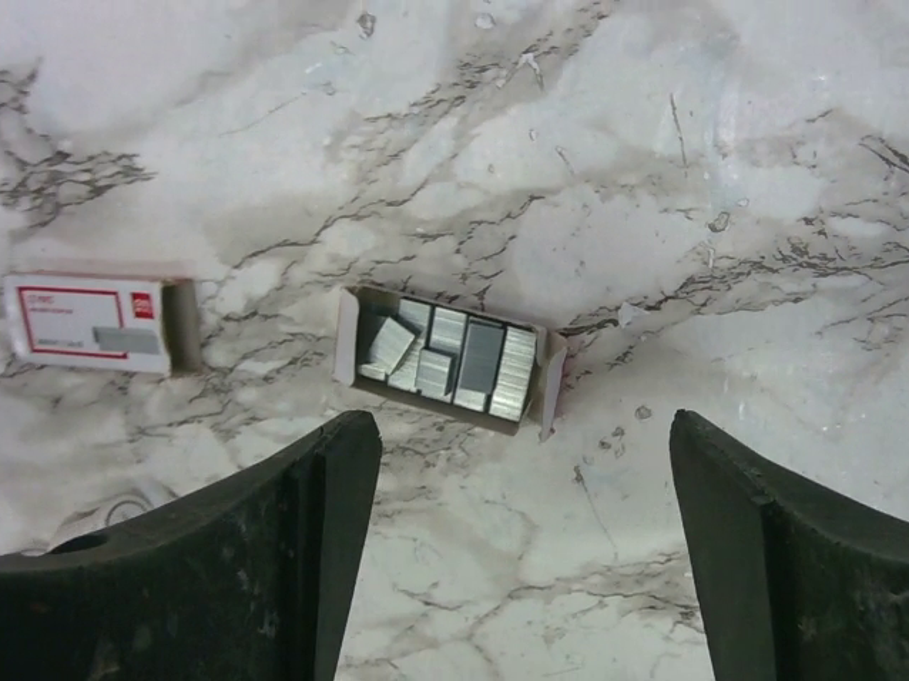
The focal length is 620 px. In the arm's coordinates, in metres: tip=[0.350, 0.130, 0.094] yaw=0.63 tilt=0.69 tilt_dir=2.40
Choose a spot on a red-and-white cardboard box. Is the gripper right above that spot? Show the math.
Red-and-white cardboard box: at (93, 321)
Spot straight below the gripper: (564, 356)
Error right in the picture ~ -0.181 m
Error up in the picture ~ 0.012 m
Picture right, in the arm's axes = (cos(yaw), sin(yaw)) = (cos(0.63), sin(0.63)) = (0.808, 0.589)
Picture up, in the arm's axes = (-sin(yaw), cos(yaw)) = (-0.589, 0.808)
Move = error right * picture right + error up * picture up = -0.181 * (0.808, 0.589) + 0.012 * (-0.589, 0.808) = (-0.153, -0.097) m
Target = tip + move = (0.350, 0.130) + (-0.153, -0.097) = (0.197, 0.033) m
Length of the move = sqrt((-0.153)**2 + (-0.097)**2) = 0.181 m
Lined up (within 0.02 m)? 0.181 >= 0.02, so no
